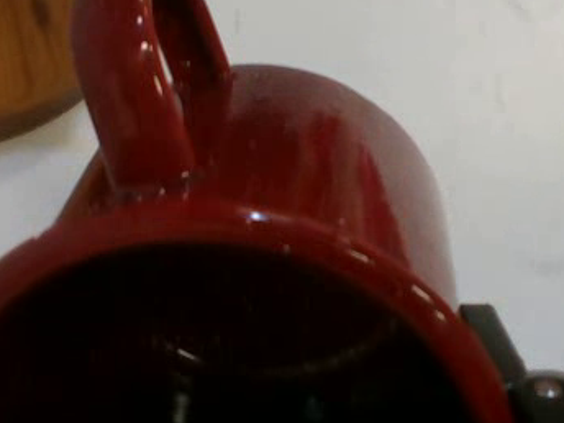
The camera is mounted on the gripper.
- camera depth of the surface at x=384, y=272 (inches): 5.0
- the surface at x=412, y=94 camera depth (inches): 15.6
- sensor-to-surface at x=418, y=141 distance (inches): 15.1
